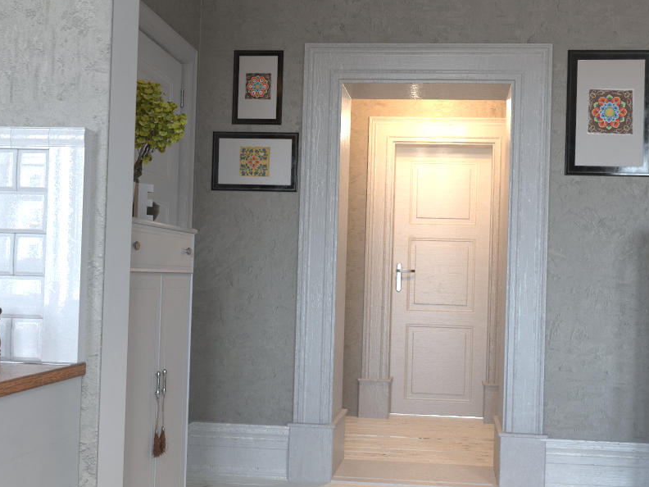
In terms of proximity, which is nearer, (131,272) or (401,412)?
(131,272)

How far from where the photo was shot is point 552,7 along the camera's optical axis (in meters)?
3.88

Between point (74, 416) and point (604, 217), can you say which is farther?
point (604, 217)

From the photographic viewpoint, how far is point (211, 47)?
4196mm

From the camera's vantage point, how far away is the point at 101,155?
2.15 m

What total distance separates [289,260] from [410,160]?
2224mm

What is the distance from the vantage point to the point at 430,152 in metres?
5.92

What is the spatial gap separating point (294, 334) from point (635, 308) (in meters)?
1.85

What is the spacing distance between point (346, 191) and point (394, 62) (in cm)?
80

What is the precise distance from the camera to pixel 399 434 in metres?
5.11

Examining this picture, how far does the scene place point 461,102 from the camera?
18.8 ft

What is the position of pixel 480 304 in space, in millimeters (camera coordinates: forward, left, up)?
(5796, -1266, -495)

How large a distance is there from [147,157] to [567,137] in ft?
7.23

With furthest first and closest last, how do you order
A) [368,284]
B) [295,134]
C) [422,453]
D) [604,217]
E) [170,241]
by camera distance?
[368,284] → [422,453] → [295,134] → [604,217] → [170,241]

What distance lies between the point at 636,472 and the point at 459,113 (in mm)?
3094

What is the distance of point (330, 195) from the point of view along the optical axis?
4.02m

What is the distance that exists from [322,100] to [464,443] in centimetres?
249

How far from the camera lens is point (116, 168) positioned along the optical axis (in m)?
2.20

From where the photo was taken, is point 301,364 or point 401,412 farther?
point 401,412

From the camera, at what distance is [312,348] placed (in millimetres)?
3993

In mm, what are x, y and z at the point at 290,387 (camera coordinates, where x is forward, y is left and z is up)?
(4023, 187, -796)

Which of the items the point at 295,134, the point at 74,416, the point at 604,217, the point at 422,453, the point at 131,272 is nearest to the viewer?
the point at 74,416

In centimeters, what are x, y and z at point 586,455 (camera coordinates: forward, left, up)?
(370, -138, -112)
